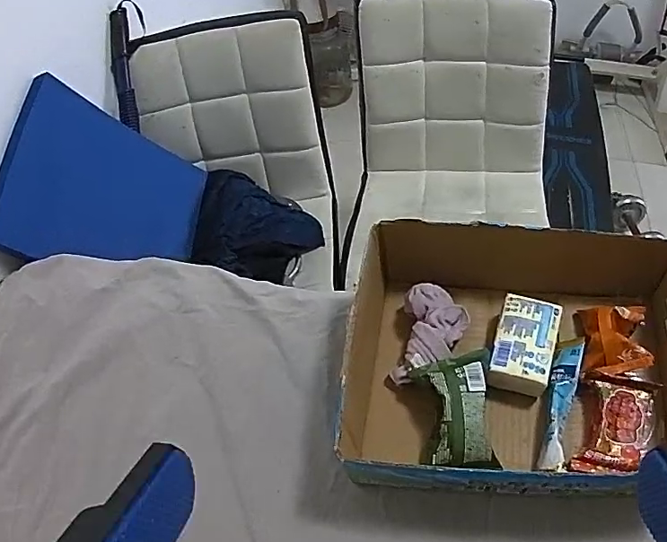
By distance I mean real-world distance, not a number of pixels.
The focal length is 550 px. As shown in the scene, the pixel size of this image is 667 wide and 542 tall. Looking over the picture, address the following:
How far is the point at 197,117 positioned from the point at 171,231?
234 mm

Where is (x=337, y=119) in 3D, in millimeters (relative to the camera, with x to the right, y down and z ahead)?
(5, -548, 1960)

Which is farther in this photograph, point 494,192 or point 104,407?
point 494,192

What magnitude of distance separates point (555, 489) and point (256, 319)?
362mm

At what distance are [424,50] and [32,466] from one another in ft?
3.028

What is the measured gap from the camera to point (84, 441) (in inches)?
21.45

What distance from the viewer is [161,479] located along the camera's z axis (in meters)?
0.100

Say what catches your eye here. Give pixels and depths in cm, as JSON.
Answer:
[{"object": "orange packet", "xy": [616, 342], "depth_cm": 48.3}, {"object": "green packet", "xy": [459, 411], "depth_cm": 46.7}, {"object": "red packet", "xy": [616, 427], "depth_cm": 45.1}, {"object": "pink cloth", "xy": [434, 326], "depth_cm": 53.2}, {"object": "yellow tissue pack", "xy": [526, 346], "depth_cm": 50.6}, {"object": "blue packet", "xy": [559, 414], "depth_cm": 47.9}]

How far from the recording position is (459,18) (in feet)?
3.021

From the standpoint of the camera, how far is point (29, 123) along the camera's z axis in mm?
711

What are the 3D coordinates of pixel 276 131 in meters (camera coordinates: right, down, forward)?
(-0.114, -0.270, 1.052)

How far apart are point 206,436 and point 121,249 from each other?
450mm

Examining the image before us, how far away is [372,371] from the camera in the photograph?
552 mm

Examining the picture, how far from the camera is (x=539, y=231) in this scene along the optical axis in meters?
0.509

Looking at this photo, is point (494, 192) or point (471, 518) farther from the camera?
point (494, 192)

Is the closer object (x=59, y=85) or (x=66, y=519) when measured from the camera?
(x=66, y=519)

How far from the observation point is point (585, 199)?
1410 millimetres

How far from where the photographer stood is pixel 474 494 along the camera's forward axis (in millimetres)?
461
